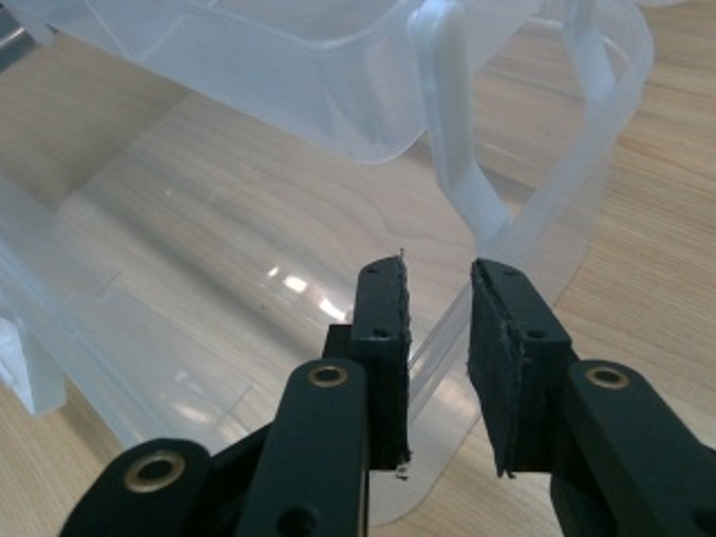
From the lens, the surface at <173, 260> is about 28.4 cm away.
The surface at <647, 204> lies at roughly 21.8 cm from the camera.
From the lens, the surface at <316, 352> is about 22.6 cm away.
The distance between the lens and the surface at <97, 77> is 42.9 cm.
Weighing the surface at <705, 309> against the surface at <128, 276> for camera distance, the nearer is the surface at <705, 309>.
